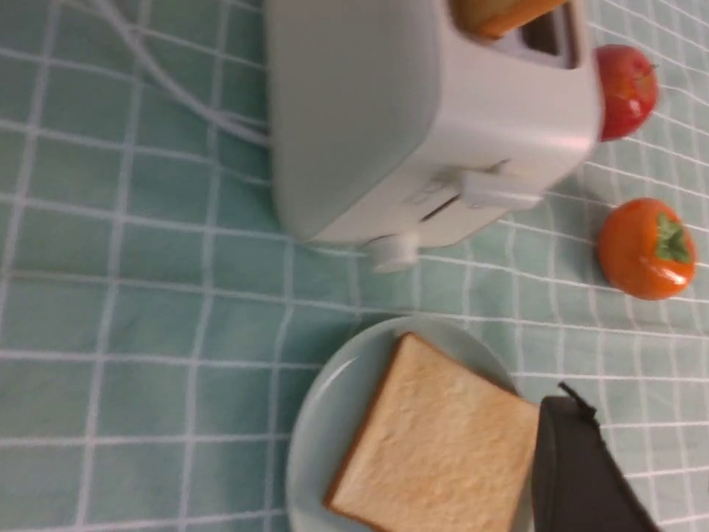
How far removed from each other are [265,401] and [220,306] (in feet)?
0.199

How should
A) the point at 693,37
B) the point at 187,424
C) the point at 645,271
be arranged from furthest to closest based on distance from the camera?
the point at 693,37 → the point at 645,271 → the point at 187,424

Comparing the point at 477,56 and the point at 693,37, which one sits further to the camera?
the point at 693,37

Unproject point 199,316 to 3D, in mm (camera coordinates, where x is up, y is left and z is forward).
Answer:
(-28, 86, 380)

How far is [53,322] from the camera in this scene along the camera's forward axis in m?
0.340

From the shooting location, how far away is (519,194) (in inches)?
13.40

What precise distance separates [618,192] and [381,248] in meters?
0.334

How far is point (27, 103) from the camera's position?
360 mm

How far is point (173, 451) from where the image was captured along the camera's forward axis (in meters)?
0.357

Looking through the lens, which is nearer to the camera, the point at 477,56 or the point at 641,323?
the point at 477,56

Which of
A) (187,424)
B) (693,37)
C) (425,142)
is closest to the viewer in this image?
(425,142)

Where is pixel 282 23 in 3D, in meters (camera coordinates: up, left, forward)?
(0.141, 0.042, 0.395)

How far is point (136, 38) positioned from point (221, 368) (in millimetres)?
196

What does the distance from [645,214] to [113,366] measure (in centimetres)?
41.0

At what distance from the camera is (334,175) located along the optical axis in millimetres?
343

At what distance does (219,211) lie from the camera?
0.403 m

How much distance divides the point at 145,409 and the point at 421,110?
0.679ft

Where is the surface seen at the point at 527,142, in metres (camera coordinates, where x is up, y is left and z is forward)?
(0.062, -0.087, 0.333)

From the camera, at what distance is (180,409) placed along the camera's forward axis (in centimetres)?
36.4

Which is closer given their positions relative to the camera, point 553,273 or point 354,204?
point 354,204

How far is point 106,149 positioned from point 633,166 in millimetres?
520

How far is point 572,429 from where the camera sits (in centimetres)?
9.8

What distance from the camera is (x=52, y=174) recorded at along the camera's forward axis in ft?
1.174
